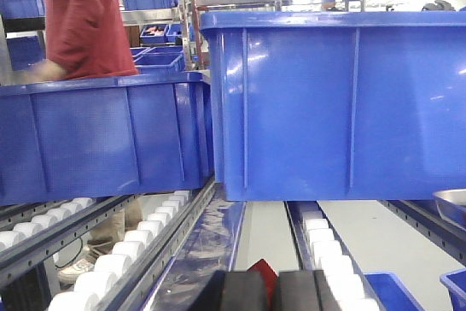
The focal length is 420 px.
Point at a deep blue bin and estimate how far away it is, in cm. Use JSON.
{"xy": [380, 104], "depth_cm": 40.0}
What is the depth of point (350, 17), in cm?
36.3
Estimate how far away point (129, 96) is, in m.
0.60
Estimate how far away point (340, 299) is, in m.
0.28
